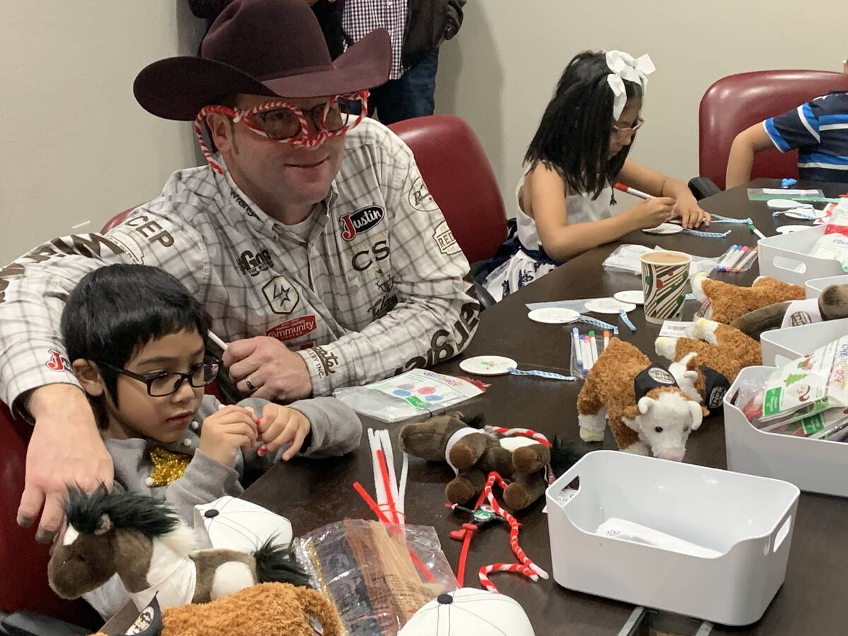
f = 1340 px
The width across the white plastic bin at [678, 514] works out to 21.4 cm.
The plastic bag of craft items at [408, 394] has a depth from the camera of 160.3 cm.
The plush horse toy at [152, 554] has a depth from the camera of 109.5 cm.
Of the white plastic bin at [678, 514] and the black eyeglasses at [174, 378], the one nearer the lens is the white plastic bin.
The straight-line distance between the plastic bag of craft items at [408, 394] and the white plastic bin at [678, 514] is 46.1 cm.
